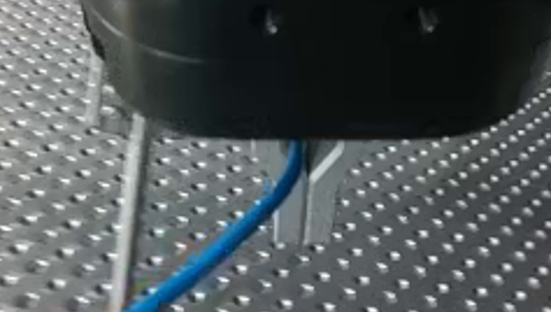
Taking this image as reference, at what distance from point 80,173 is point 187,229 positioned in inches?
2.65

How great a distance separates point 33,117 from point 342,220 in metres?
0.181

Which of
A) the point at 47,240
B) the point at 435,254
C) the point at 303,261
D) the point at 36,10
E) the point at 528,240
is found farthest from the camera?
the point at 36,10

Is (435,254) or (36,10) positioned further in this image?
(36,10)

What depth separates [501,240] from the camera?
0.384m

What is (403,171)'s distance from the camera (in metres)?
0.423

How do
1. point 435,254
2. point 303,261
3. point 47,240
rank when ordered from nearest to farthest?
point 47,240, point 303,261, point 435,254

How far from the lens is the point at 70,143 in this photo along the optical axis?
386 millimetres

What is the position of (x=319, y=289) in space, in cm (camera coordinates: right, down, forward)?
(2.1, 6.2, 32.6)

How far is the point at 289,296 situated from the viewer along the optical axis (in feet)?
1.044

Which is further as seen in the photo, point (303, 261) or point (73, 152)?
point (73, 152)

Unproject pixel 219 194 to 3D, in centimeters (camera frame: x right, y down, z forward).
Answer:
(-2.9, 2.0, 37.0)

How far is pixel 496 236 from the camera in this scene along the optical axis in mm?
388

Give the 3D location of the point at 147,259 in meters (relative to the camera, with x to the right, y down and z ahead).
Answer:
(-0.059, 0.048, 0.321)

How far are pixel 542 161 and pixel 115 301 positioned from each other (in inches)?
12.44

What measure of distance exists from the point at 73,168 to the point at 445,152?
0.230m

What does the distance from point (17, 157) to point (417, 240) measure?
0.213m

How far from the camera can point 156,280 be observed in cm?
30.9

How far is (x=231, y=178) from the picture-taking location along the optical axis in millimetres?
385

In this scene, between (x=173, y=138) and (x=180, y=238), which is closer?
(x=180, y=238)

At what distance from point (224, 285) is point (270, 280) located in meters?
0.022

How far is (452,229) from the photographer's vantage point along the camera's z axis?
385 mm

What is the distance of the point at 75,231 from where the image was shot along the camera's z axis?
32.6 centimetres
